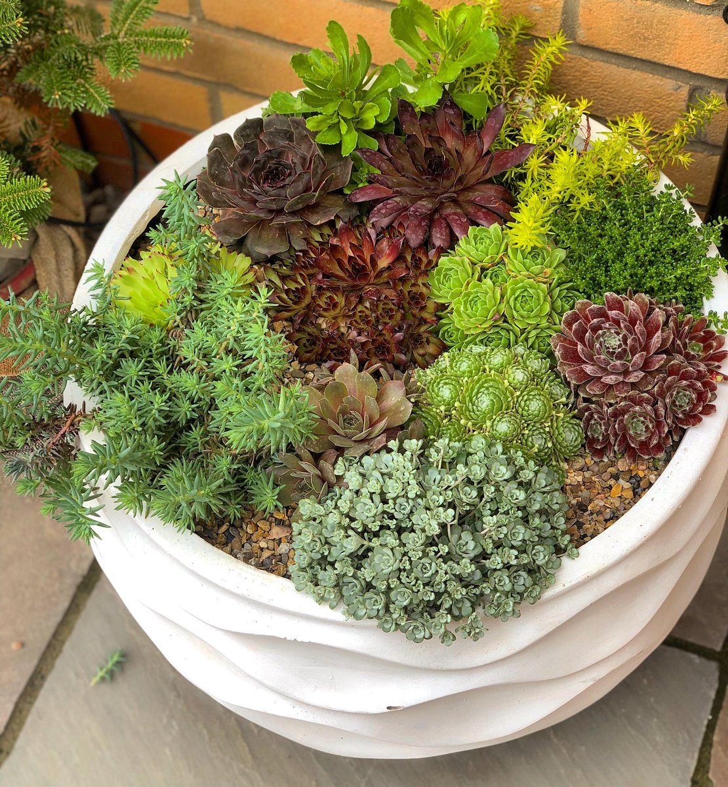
the point at <703, 390> camera range: 80.6 cm
the point at <294, 424>–the point at <703, 390> distance: 28.1 cm
depth reading for the point at <601, 632>: 80.1 cm
the dark purple sempervivum rosette at <438, 174> to the point at <601, 632> straight line: 35.5 cm
nearer of the dark purple sempervivum rosette at <438, 174> and the point at <294, 424>: the point at <294, 424>
estimated depth of the point at <418, 472>: 78.7 cm
